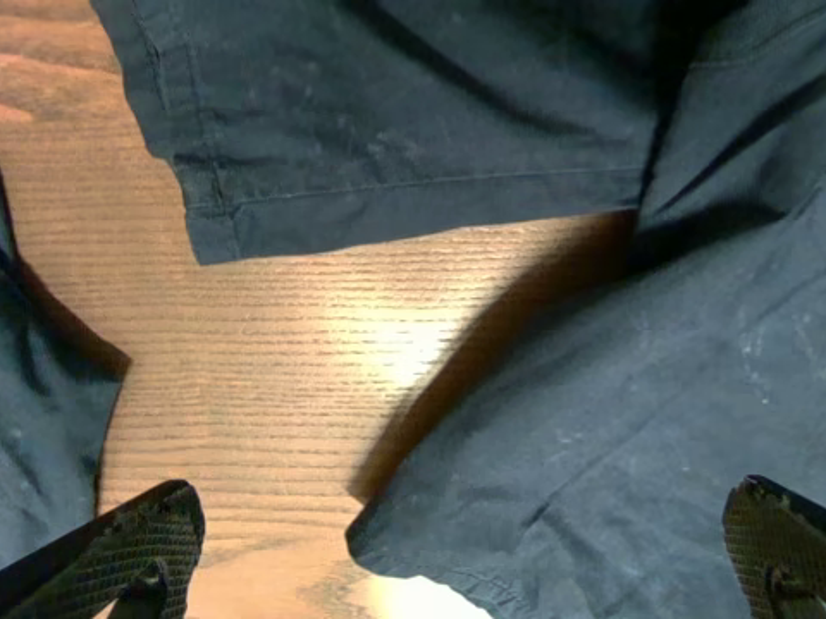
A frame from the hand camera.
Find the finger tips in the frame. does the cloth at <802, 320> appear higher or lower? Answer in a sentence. In the frame, the cloth at <802, 320> appears higher than the finger tips.
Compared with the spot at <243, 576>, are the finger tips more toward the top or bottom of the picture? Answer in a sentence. The finger tips are nearer the top of the picture than the spot at <243, 576>.
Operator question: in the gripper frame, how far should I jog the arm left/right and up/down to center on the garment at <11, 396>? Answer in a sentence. It's 164 millimeters left and 44 millimeters down in the gripper's frame.
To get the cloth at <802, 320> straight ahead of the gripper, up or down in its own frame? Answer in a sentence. For pointing at the cloth at <802, 320>, the required vertical shift in the gripper's own frame is down.
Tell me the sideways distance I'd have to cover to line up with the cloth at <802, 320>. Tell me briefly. Around 132 millimeters right.
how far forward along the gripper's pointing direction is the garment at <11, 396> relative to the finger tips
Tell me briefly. 94 millimeters.
